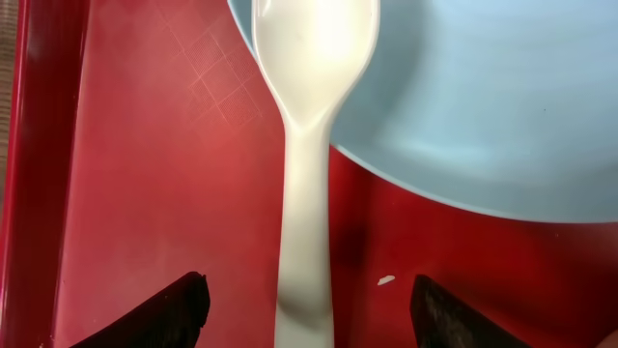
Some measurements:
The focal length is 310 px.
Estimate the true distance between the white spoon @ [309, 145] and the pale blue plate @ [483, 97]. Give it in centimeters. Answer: My estimate is 5.8 cm.
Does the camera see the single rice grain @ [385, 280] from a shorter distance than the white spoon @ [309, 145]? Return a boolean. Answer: False
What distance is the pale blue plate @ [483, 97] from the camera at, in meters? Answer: The camera is 0.099 m from the pale blue plate @ [483, 97].
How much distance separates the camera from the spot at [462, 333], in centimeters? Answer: Close to 6.4 cm.
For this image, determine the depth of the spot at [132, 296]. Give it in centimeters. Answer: Roughly 13.6 cm from the viewpoint.
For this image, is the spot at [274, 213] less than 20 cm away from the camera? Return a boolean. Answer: True
